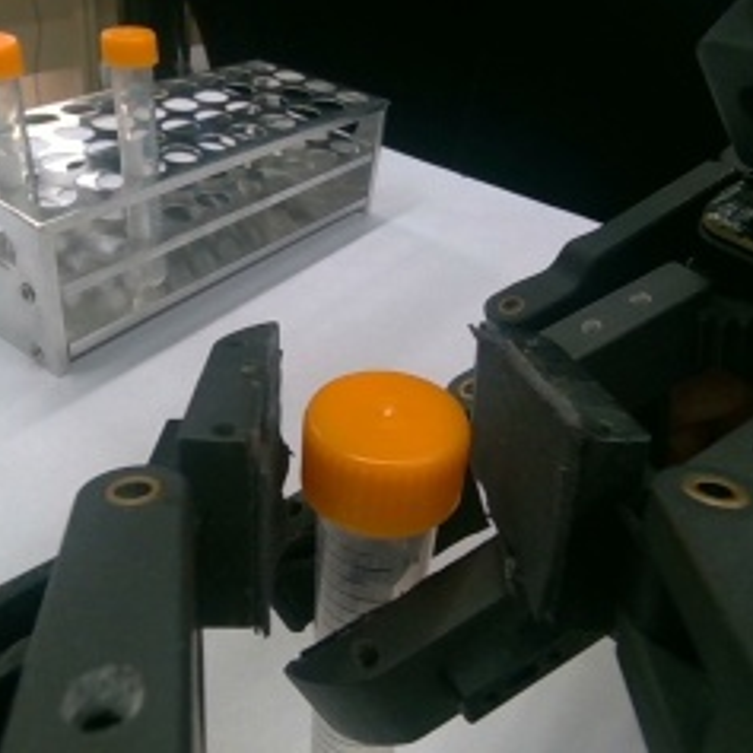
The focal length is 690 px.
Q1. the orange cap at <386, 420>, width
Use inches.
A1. ~0.8 in

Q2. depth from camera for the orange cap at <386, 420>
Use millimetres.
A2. ~88 mm

